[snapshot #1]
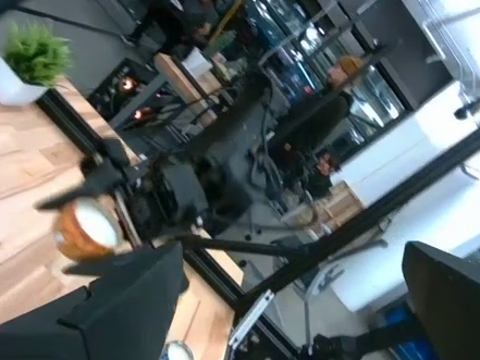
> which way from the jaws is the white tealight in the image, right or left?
left
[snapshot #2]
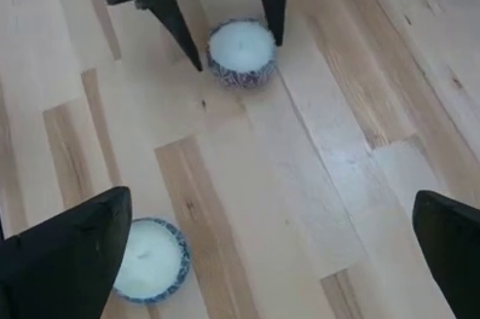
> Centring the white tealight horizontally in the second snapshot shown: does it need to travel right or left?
right
